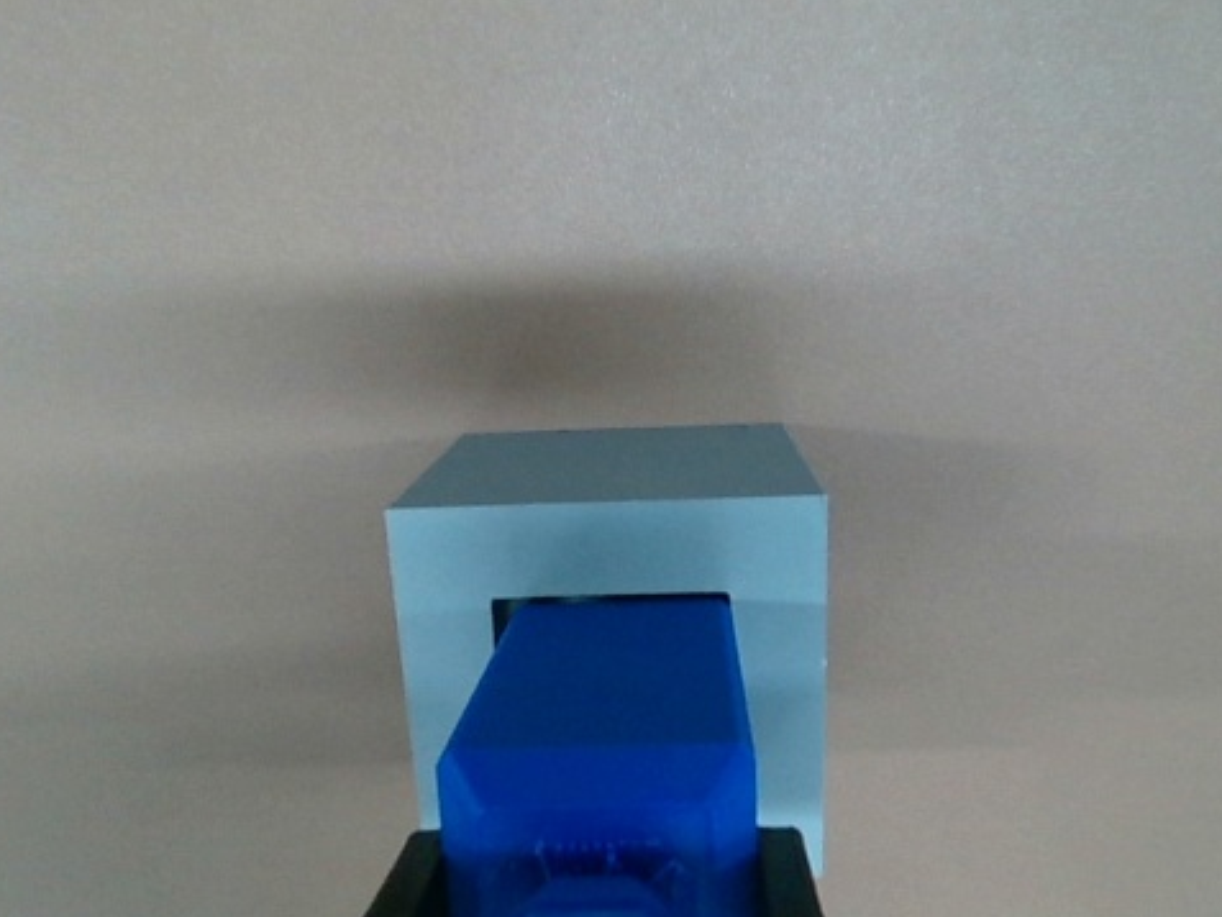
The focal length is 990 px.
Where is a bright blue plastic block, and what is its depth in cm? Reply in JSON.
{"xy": [598, 762], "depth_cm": 14.2}
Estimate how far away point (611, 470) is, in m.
0.227
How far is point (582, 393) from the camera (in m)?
0.274
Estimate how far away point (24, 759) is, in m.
0.300
